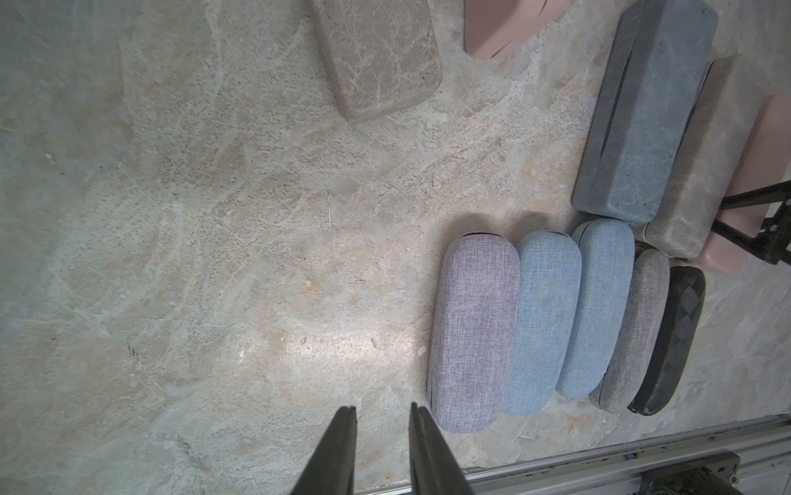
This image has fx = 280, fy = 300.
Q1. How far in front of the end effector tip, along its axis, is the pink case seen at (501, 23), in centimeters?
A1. Something like 14.2 cm.

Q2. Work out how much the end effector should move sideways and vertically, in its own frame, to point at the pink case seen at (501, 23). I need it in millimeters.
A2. The gripper should go 69 mm to the right and 131 mm up.

